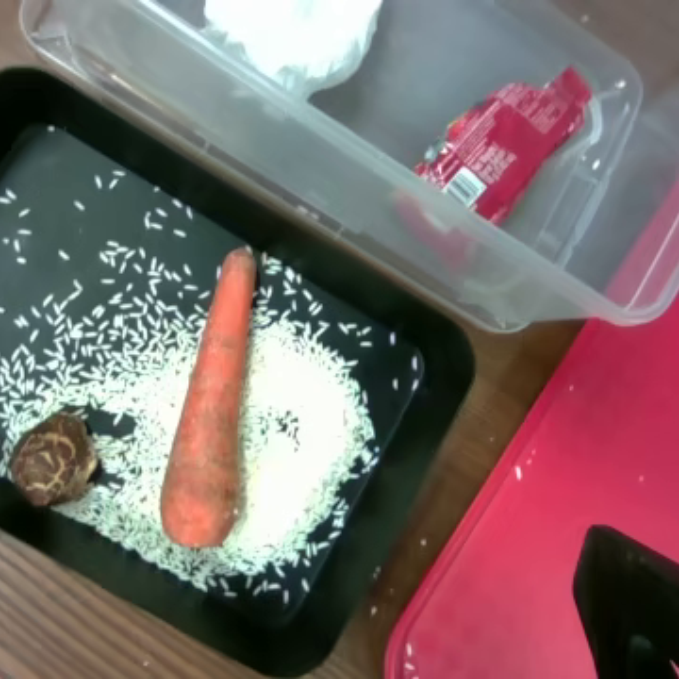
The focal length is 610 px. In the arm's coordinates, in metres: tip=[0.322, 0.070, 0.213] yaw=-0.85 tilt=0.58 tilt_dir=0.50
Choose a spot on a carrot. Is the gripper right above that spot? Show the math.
Carrot: at (200, 491)
Going straight down, the gripper lands at: (221, 459)
Error right in the image ≈ -0.009 m
Error up in the image ≈ -0.013 m
Image right, in the arm's axes = (cos(yaw), sin(yaw)) = (cos(-0.85), sin(-0.85)) = (0.660, -0.751)
Image up, in the arm's axes = (-sin(yaw), cos(yaw)) = (0.751, 0.660)
Move = error right × image right + error up × image up = -0.009 × (0.660, -0.751) + (-0.013) × (0.751, 0.660) = (-0.016, -0.002) m
Goal = tip + move = (0.322, 0.070) + (-0.016, -0.002) = (0.306, 0.068) m
Length of the move = √((-0.016)² + (-0.002)²) = 0.016 m
Lined up (within 0.02 m)? 0.016 < 0.02, so yes
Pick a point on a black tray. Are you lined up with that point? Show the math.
Black tray: at (12, 148)
Going straight down, the gripper lands at: (221, 459)
Error right in the image ≈ -0.109 m
Error up in the image ≈ 0.155 m
Image right, in the arm's axes = (cos(yaw), sin(yaw)) = (cos(-0.85), sin(-0.85)) = (0.660, -0.751)
Image up, in the arm's axes = (-sin(yaw), cos(yaw)) = (0.751, 0.660)
Move = error right × image right + error up × image up = -0.109 × (0.660, -0.751) + 0.155 × (0.751, 0.660) = (0.044, 0.184) m
Goal = tip + move = (0.322, 0.070) + (0.044, 0.184) = (0.366, 0.254) m
Length of the move = √(0.044² + 0.184²) = 0.189 m
Lined up (within 0.02 m)? 0.189 ≥ 0.02, so no
